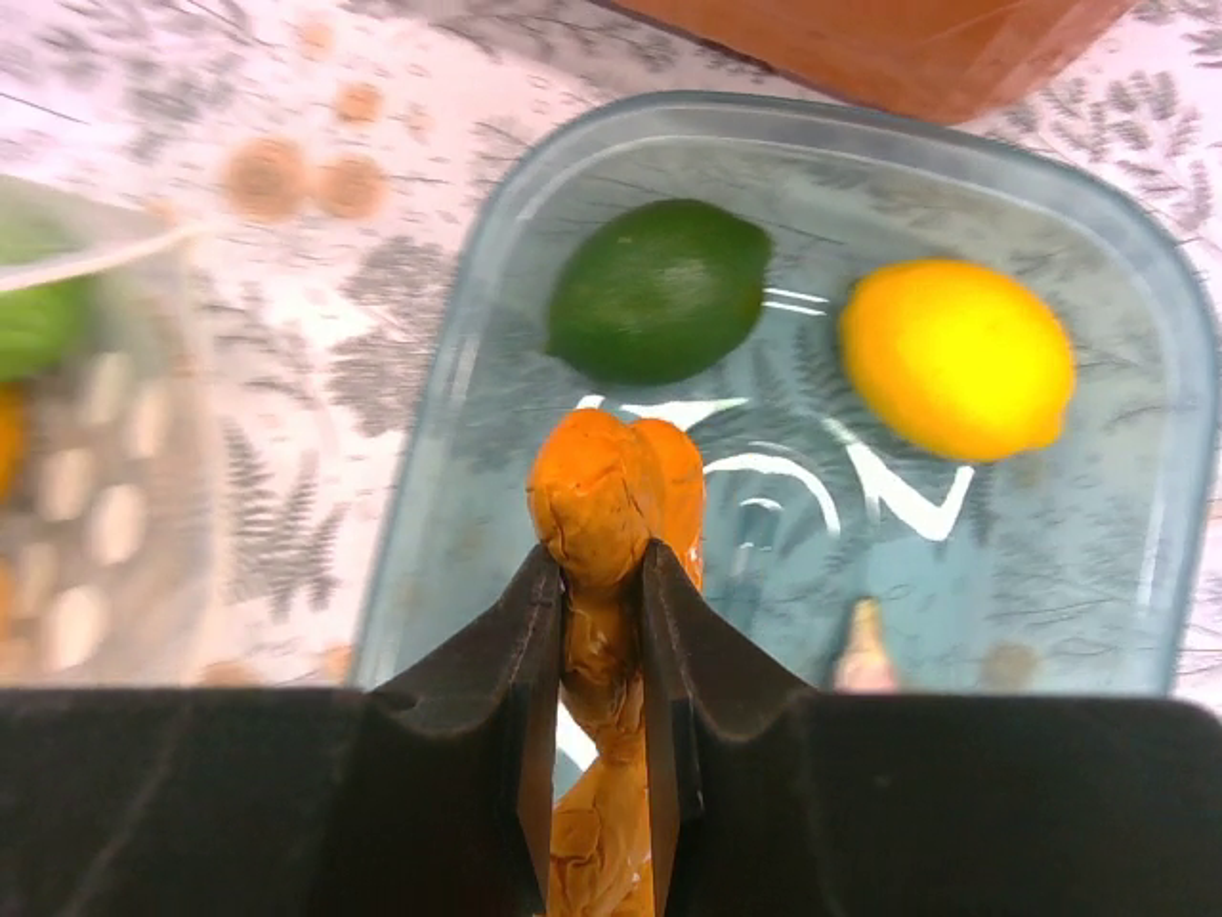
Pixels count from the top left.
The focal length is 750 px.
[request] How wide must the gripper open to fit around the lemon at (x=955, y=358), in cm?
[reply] 8.4 cm
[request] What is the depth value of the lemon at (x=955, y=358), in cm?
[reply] 25.6 cm
